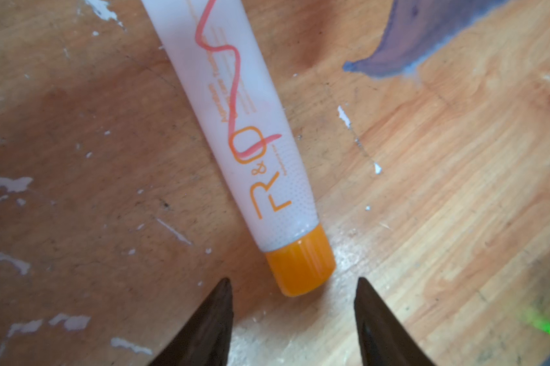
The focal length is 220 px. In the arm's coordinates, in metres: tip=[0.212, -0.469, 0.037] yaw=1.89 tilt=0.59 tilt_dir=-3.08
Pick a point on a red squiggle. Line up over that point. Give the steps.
Red squiggle: at (257, 146)
Going straight down, the gripper lands at: (290, 290)
Gap right in the image: about -0.014 m
Gap up in the image: about 0.058 m
Image right, in the arm's axes = (cos(yaw), sin(yaw)) = (cos(1.89), sin(1.89)) = (-0.314, 0.949)
Image up, in the arm's axes = (-sin(yaw), cos(yaw)) = (-0.949, -0.314)
Move = gap right * image right + gap up * image up = -0.014 * (-0.314, 0.949) + 0.058 * (-0.949, -0.314) = (-0.051, -0.031) m
New position = tip + move = (0.212, -0.469) + (-0.051, -0.031) = (0.161, -0.500) m
Distance to move = sqrt((-0.051)^2 + (-0.031)^2) = 0.060 m
Lined up to begin with (within 0.02 m)? 0.060 >= 0.02, so no
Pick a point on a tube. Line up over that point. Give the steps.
Tube: at (194, 8)
Going straight down, the gripper lands at: (290, 290)
Gap right in the image: about -0.042 m
Gap up in the image: about 0.115 m
Image right, in the arm's axes = (cos(yaw), sin(yaw)) = (cos(1.89), sin(1.89)) = (-0.314, 0.949)
Image up, in the arm's axes = (-sin(yaw), cos(yaw)) = (-0.949, -0.314)
Move = gap right * image right + gap up * image up = -0.042 * (-0.314, 0.949) + 0.115 * (-0.949, -0.314) = (-0.096, -0.076) m
New position = tip + move = (0.212, -0.469) + (-0.096, -0.076) = (0.116, -0.545) m
Distance to move = sqrt((-0.096)^2 + (-0.076)^2) = 0.122 m
Lined up to begin with (within 0.02 m)? 0.122 >= 0.02, so no
